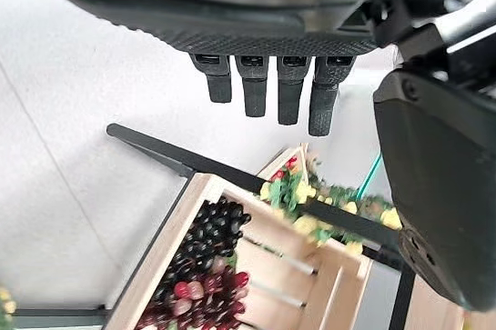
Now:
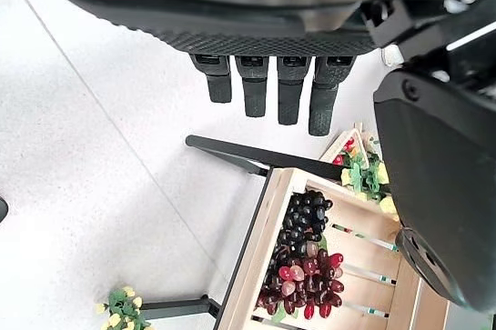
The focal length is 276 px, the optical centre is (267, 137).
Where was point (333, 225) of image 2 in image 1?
[249, 241]
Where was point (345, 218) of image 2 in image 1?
[262, 235]
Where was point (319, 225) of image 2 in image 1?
[232, 239]
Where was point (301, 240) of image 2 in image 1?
[209, 254]
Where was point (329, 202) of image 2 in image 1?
[248, 216]
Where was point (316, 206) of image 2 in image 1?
[232, 219]
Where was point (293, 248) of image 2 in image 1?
[199, 262]
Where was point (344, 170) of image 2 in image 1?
[265, 184]
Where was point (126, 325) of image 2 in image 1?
out of view
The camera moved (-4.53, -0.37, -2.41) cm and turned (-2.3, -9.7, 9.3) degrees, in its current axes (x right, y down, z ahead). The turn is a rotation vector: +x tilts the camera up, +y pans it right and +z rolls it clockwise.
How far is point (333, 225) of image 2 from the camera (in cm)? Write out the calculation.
Same point in image 1: (249, 241)
Lens distortion: small
Without the rotation = (249, 241) rotated by (2.3, 9.7, -9.3) degrees = (312, 227)
Parallax in x = 312 − 333 = -21 px
Pixels from centre = 312 − 267 = 45 px
Depth = (focal length × move right − pixels from centre × move ahead) / parallax = (276 × (-4.53) − 45 × (-2.41)) / (-21) = (-1250.28 − (-108.45)) / (-21) = -1141.83 / (-21) = 54.4 cm
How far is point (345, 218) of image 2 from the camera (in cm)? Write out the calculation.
Same point in image 1: (262, 235)
Lens distortion: small
Without the rotation = (262, 235) rotated by (2.3, 9.7, -9.3) degrees = (324, 220)
Parallax in x = 324 − 345 = -21 px
Pixels from centre = 324 − 267 = 57 px
Depth = (focal length × move right − pixels from centre × move ahead) / parallax = (276 × (-4.53) − 57 × (-2.41)) / (-21) = (-1250.28 − (-137.37)) / (-21) = -1112.91 / (-21) = 53.0 cm
